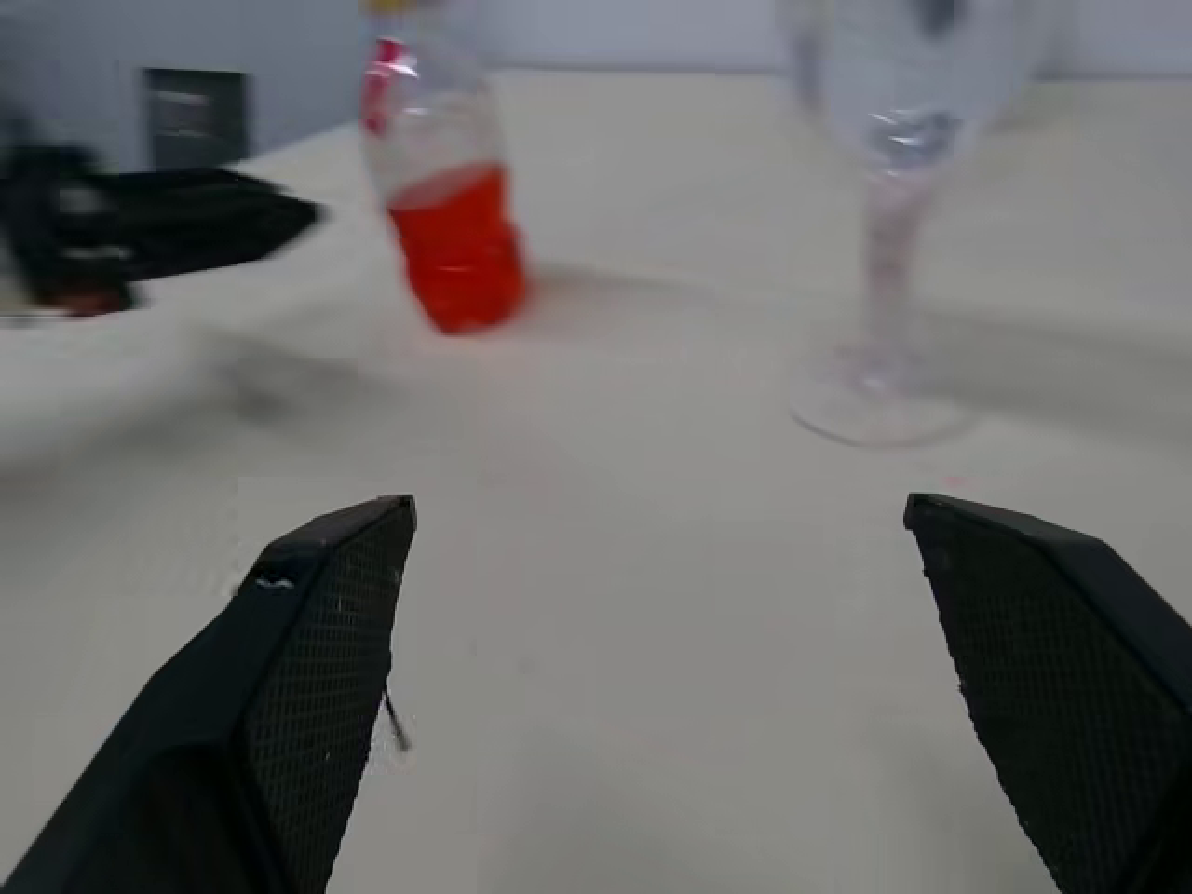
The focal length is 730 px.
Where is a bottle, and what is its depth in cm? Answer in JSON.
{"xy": [429, 110], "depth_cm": 30.6}
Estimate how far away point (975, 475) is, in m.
0.240
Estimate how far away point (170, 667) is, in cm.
6.2
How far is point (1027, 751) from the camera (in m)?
0.076
